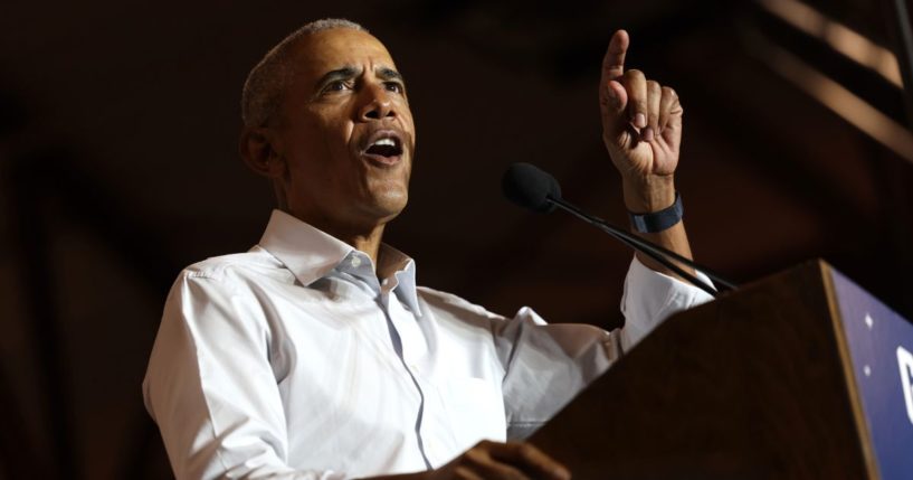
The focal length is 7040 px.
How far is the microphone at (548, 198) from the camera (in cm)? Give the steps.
Opposite edges: (503, 174), (734, 289)
Actual size parallel to the image plane ≈ 26.3 cm
Size in the image = sqrt((734 - 503)^2 + (289 - 174)^2) = 258 px
Distance = focal length * actual size / size in the image = 7040 * 26.3 / 258 = 717.6 cm
